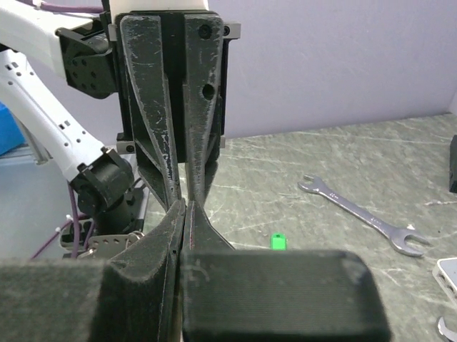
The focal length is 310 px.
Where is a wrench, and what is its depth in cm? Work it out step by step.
Position in the image: (396, 234)
Edges: (299, 181), (406, 241)
Apparent size = sqrt((406 - 299)^2 + (241 - 181)^2) = 123 px
Physical size: about 19.6 cm
Distance from the camera = focal length * physical size / apparent size = 310 * 19.6 / 123 = 49.4 cm
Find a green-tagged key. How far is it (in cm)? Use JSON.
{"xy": [278, 239], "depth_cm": 48.7}
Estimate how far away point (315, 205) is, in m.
0.541
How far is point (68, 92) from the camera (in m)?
0.712
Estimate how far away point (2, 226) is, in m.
0.598
